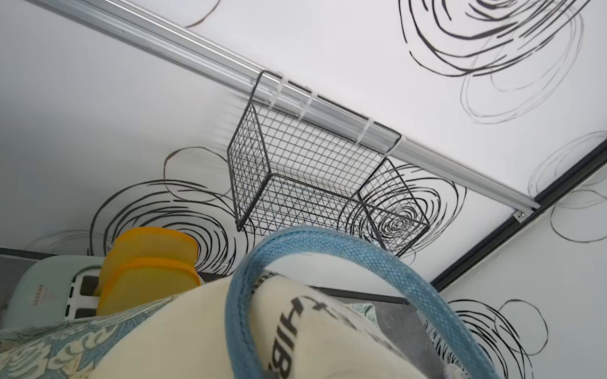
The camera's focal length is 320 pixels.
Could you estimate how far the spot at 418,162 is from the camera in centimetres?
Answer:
About 59.9 centimetres.
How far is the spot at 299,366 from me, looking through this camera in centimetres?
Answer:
About 8.2 centimetres.
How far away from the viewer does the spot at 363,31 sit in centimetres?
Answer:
About 44.3 centimetres.
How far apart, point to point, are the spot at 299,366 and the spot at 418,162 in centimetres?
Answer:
About 56.6 centimetres.
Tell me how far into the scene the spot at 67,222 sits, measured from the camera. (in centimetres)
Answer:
About 52.4 centimetres.
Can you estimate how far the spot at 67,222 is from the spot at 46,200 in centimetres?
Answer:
About 5.0 centimetres.
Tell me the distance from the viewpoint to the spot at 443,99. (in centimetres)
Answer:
About 55.2 centimetres.
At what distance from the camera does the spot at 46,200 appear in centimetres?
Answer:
About 49.0 centimetres.
